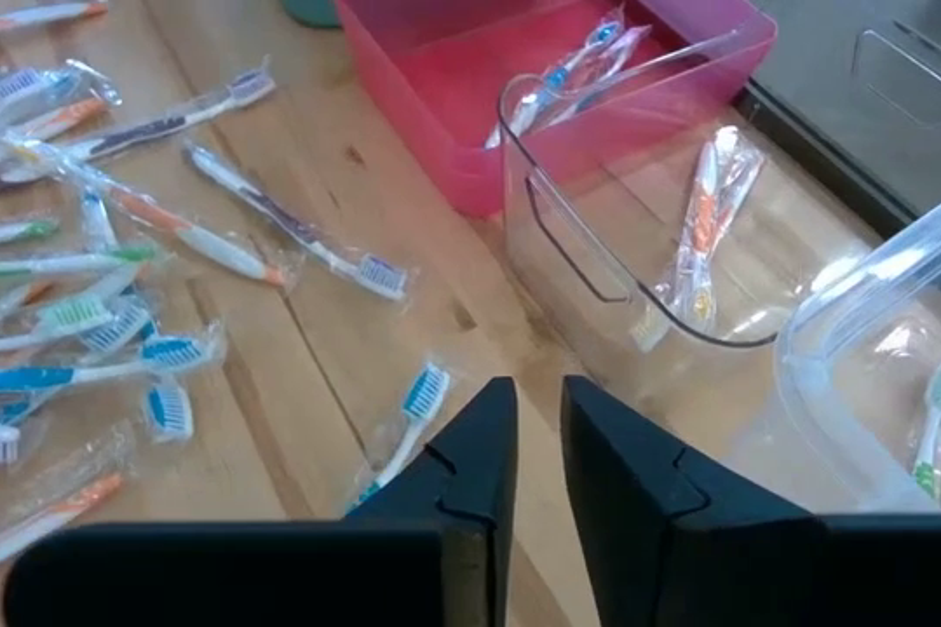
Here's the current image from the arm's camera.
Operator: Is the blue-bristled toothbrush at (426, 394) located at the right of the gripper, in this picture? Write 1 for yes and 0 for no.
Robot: 0
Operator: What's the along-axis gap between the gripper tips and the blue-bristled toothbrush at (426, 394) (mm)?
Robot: About 157 mm
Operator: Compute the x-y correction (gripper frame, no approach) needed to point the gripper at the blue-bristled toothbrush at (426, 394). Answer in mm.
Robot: Left: 46 mm and down: 85 mm
